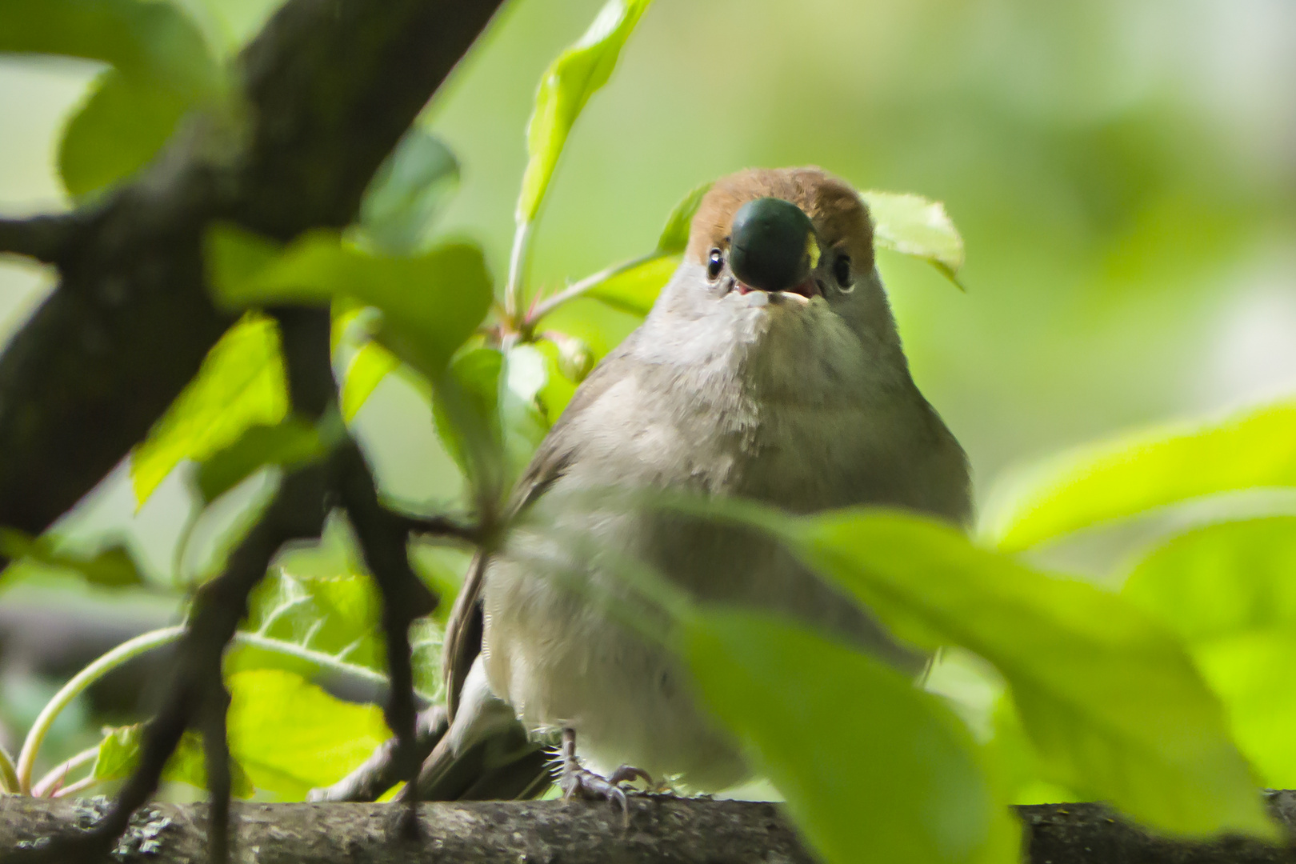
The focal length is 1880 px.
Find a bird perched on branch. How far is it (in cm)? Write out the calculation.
Location: (708, 428)
Opposite edges: (495, 795), (869, 215)
Size in the image = sqrt((869 - 495)^2 + (795 - 215)^2) = 690 px
Actual size ≈ 6.5 cm
Depth = focal length * actual size / size in the image = 1880 * 6.5 / 690 = 17.7 cm
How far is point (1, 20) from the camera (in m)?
0.095
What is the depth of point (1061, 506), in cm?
12.7
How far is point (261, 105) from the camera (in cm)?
10.3
